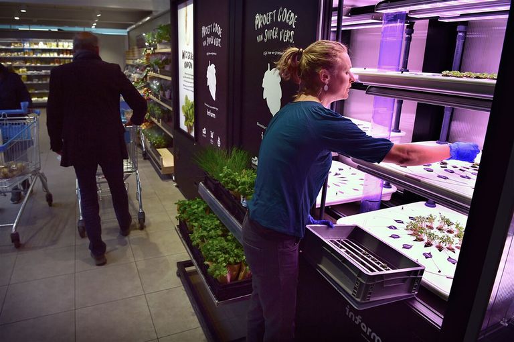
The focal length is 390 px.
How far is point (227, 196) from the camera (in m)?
2.59
